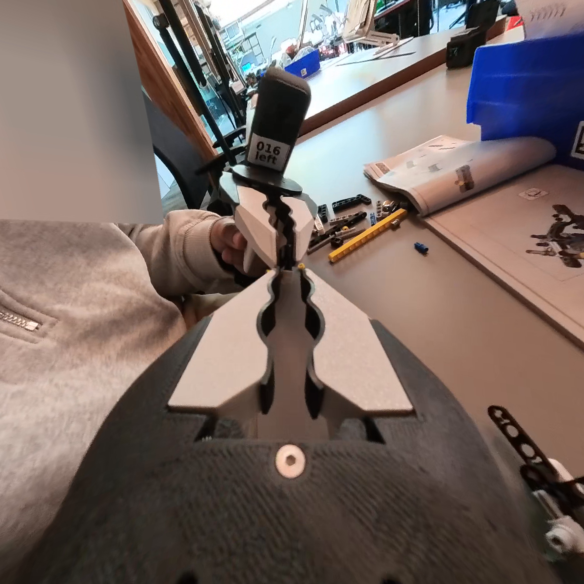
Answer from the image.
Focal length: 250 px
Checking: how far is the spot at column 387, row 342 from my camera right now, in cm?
I'd say 8.4 cm.
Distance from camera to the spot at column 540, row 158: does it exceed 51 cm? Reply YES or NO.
NO
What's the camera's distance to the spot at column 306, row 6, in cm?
Estimated at 175.5 cm.
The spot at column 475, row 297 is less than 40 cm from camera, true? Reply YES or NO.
YES
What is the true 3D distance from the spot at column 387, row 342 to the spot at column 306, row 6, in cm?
That's roughly 265.5 cm.
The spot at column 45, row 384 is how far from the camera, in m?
It's 0.161 m away.
